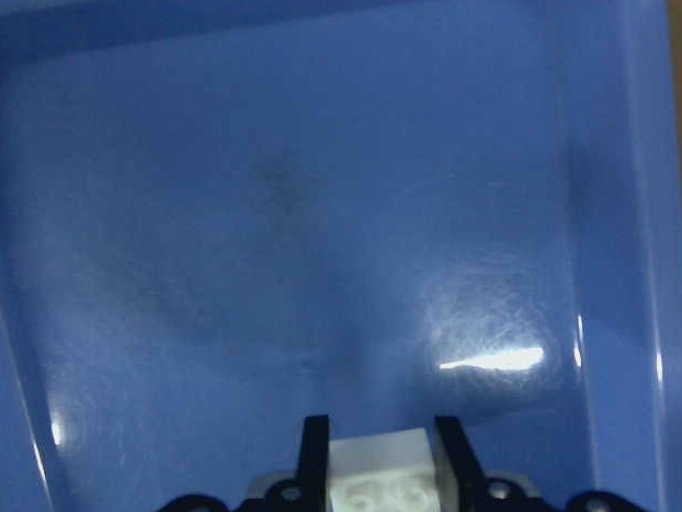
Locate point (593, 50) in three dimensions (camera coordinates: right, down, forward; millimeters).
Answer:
(85, -69, 169)

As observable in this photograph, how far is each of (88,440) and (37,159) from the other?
10.7 centimetres

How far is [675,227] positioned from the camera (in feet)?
0.53

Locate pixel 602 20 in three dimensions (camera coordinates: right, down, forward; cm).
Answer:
(8.5, -7.6, 16.4)

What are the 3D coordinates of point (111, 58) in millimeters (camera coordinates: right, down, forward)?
(-81, -69, 180)

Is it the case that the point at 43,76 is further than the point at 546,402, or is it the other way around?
the point at 546,402

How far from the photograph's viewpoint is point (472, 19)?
0.597 feet

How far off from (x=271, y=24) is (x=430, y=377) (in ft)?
0.47

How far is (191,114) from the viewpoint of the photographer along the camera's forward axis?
18.3cm

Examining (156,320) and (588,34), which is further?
(156,320)

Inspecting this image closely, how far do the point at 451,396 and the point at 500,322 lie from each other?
0.04 m

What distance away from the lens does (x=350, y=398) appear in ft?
0.65

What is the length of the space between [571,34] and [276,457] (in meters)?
0.19

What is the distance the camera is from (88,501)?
0.653 ft

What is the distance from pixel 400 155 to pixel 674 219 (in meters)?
0.09

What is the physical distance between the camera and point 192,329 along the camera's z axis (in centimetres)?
19.2

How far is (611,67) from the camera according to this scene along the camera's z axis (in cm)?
16.4

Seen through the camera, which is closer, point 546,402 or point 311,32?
point 311,32

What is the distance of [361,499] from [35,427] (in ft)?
0.43

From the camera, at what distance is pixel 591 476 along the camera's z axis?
206 mm

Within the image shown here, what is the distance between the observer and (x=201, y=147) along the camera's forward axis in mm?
184
